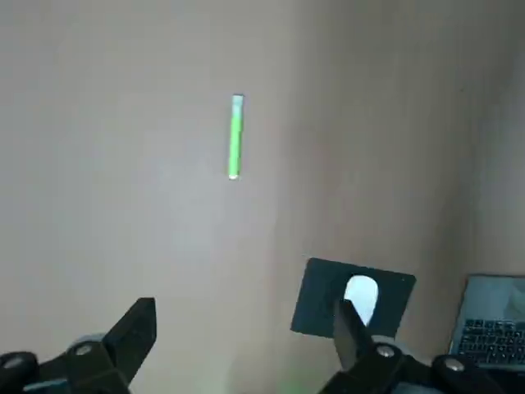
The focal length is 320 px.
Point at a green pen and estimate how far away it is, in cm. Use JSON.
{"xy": [238, 102], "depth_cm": 50.4}
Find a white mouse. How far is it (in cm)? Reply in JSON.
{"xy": [362, 290], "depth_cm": 57.8}
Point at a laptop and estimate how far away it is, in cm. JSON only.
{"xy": [489, 332], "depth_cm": 61.6}
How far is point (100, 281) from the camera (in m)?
0.590
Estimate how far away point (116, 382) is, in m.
0.077
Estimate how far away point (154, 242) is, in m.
0.570
